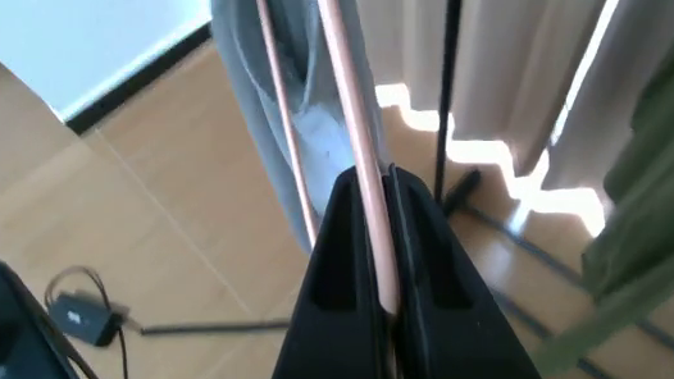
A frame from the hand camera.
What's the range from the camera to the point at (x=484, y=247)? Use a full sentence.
The camera sees the point at (x=484, y=247) at a depth of 1029 mm.

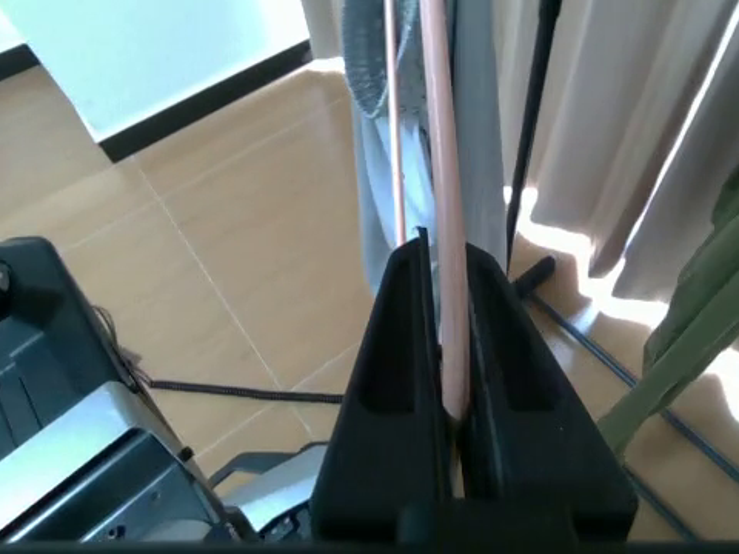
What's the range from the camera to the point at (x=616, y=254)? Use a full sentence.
The camera sees the point at (x=616, y=254) at a depth of 1111 mm.

